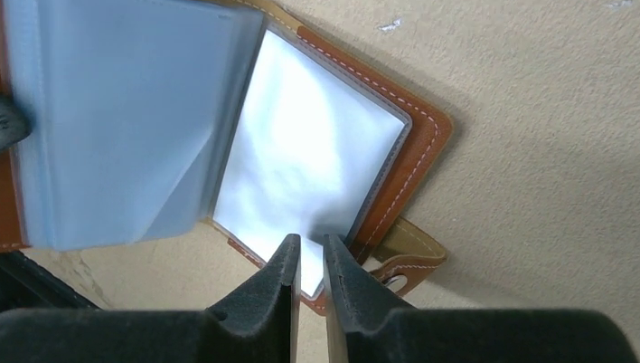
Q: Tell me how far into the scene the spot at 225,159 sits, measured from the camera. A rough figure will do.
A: It's 0.16 m away.
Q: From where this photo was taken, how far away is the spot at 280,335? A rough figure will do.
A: Estimated at 0.07 m.
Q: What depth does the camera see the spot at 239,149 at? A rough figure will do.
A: 0.15 m, roughly.
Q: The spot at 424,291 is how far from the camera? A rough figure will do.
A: About 0.15 m from the camera.
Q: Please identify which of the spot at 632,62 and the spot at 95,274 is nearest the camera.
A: The spot at 632,62, by the look of it.
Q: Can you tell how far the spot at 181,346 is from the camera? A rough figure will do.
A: I'd estimate 0.03 m.
